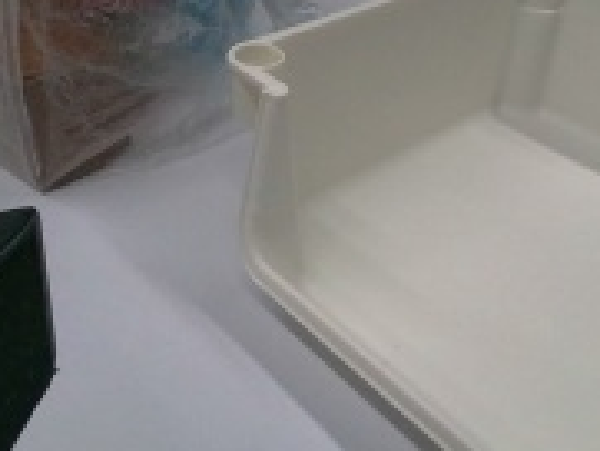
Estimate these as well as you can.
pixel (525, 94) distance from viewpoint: 14.2 in
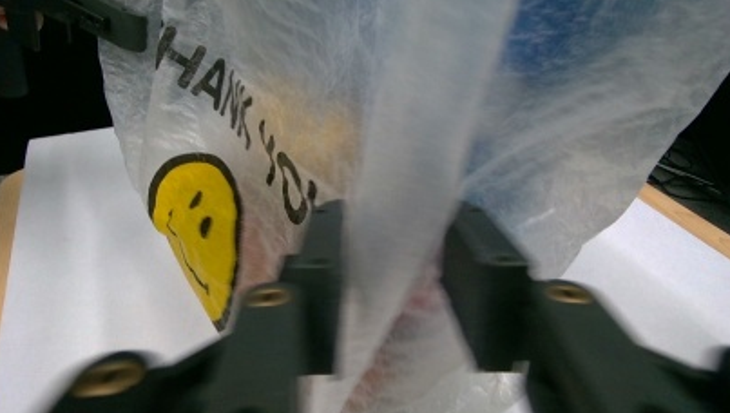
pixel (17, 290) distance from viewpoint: 10.1 in
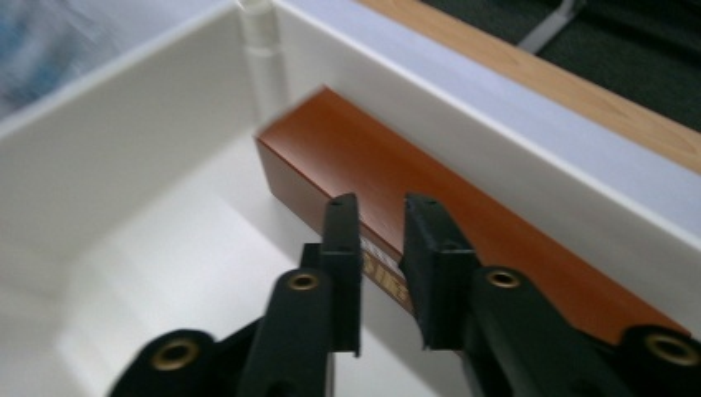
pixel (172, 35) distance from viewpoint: 6.8 in
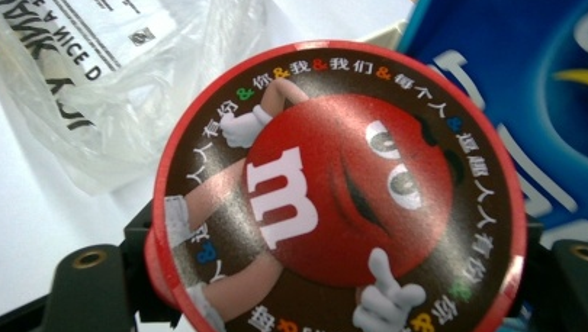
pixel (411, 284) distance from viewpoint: 2.5 in
